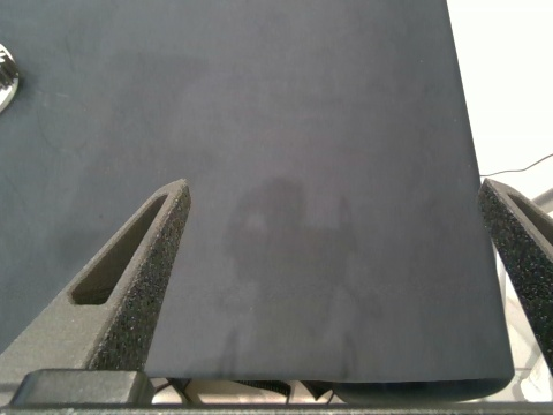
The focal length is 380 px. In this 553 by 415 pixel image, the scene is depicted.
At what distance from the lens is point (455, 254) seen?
1.264 feet

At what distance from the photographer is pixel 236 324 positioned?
0.350m

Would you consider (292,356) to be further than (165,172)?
No

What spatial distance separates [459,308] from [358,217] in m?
0.136

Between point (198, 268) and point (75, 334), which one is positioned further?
point (198, 268)

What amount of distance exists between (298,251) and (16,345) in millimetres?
316

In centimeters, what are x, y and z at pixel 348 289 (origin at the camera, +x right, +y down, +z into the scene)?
(7.2, 8.2, 36.6)

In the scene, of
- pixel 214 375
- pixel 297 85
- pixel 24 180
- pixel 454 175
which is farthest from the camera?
pixel 297 85

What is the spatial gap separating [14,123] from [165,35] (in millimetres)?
199

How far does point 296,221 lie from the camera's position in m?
0.391

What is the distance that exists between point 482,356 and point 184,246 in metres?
0.309

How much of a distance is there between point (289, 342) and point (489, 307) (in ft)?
0.675

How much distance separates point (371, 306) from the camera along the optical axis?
36.1 cm

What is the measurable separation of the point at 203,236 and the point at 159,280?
282 mm

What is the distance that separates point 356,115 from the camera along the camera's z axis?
0.445 metres

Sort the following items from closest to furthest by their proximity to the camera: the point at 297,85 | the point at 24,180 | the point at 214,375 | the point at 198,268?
1. the point at 214,375
2. the point at 198,268
3. the point at 24,180
4. the point at 297,85

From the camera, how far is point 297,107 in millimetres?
445

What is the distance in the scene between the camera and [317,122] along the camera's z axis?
439 millimetres

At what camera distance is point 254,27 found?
0.492m

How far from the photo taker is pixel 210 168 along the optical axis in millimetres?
409

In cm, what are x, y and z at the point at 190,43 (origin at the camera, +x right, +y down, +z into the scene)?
(-10.7, -20.6, 47.5)

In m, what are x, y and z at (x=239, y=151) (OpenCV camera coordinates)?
(-0.041, -0.062, 0.419)

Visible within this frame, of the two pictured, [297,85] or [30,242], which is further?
[297,85]
